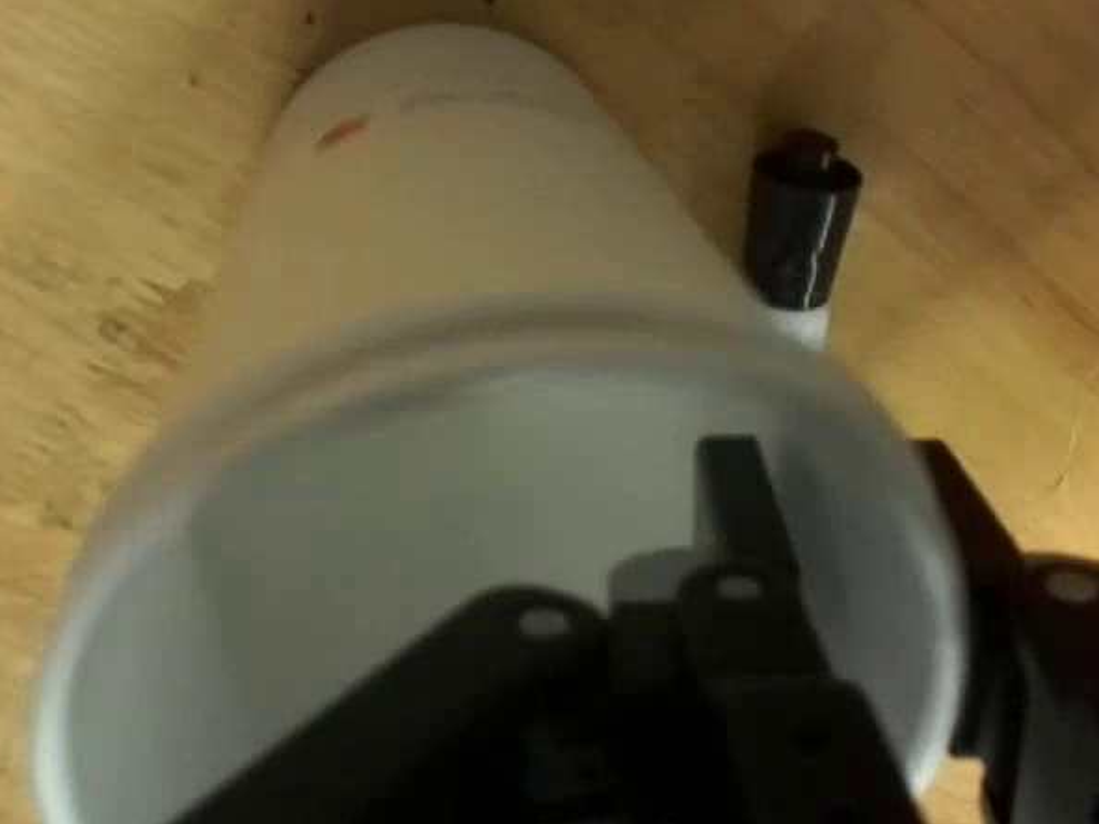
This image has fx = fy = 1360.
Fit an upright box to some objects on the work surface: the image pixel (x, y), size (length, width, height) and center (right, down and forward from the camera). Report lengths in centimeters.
- black marker: [802, 194], [3.4, 1.6, 2.0], [3.9, -3.0, 22.8] cm

